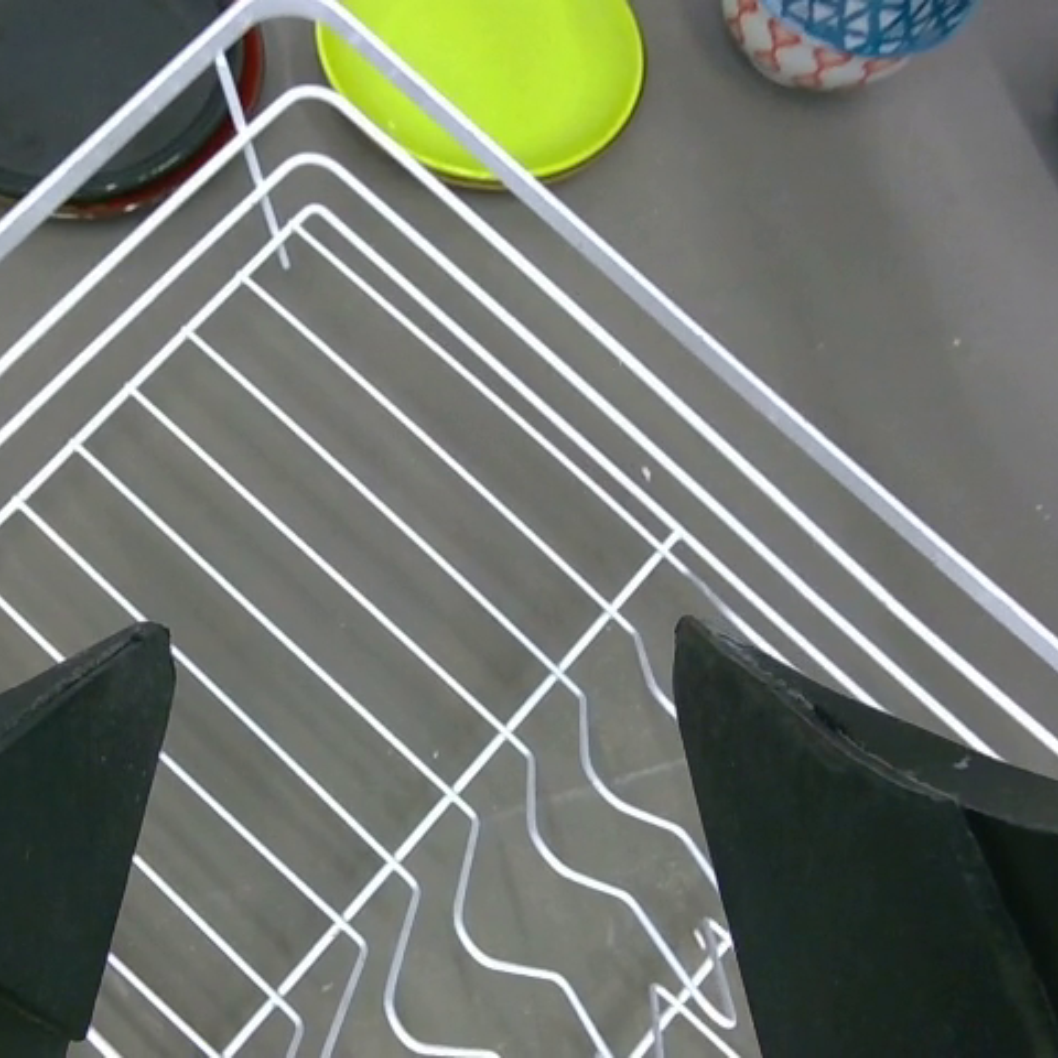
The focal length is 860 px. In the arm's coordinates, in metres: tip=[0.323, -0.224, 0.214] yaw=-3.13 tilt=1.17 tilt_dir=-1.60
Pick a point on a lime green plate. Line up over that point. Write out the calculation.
Lime green plate: pixel (545, 76)
Where the gripper would land: (372, 723)
Gap right in the picture ≈ 0.076 m
Gap up in the picture ≈ 0.298 m
Picture right, in the arm's axes = (cos(yaw), sin(yaw)) = (cos(-3.13), sin(-3.13)) = (-1.000, -0.012)
Picture up, in the arm's axes = (-sin(yaw), cos(yaw)) = (0.012, -1.000)
Move = gap right × picture right + gap up × picture up = 0.076 × (-1.000, -0.012) + 0.298 × (0.012, -1.000) = (-0.072, -0.299) m
Target = tip + move = (0.323, -0.224) + (-0.072, -0.299) = (0.251, -0.523) m
Length of the move = √((-0.072)² + (-0.299)²) = 0.308 m
Lined up already (within 0.02 m)? 0.308 ≥ 0.02, so no
